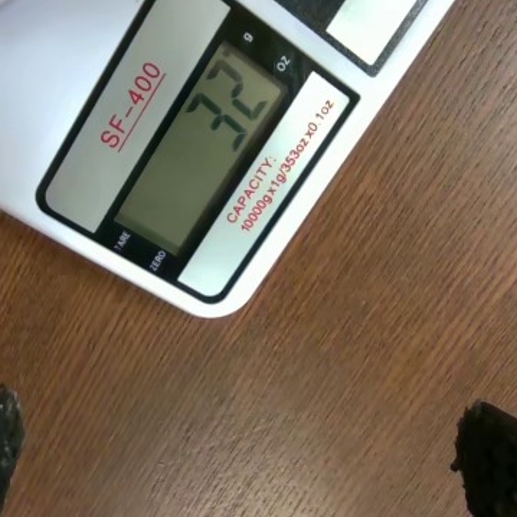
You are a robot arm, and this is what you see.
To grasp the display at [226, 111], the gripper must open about 0.8 in.
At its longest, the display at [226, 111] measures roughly 2.0 in.
